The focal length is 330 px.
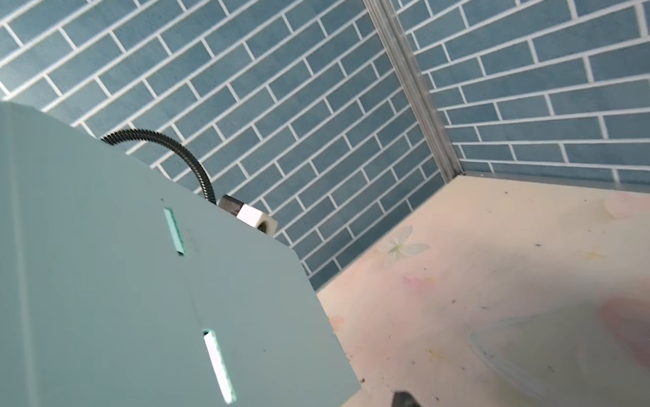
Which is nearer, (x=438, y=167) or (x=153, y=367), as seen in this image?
(x=153, y=367)

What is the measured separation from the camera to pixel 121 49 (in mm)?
547

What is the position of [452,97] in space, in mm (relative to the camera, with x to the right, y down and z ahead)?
(254, -200, 716)

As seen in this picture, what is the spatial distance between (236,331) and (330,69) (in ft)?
2.148

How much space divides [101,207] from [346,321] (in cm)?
51.8

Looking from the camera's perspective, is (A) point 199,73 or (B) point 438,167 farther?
(B) point 438,167

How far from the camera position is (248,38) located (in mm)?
627

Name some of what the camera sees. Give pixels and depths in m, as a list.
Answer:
- slotted panel (17, 295): 0.057 m

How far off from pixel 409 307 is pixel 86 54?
657 millimetres

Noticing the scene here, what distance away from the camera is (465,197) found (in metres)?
0.683

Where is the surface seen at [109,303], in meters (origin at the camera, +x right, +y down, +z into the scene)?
(-0.052, 0.023, 0.073)

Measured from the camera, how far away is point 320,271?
29.45 inches

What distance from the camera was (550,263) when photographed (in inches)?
17.93

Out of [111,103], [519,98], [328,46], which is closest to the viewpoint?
[111,103]

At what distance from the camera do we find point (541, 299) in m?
0.418

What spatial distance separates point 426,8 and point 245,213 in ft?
1.834

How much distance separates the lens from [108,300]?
7.3 cm

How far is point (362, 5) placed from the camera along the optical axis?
0.706 metres
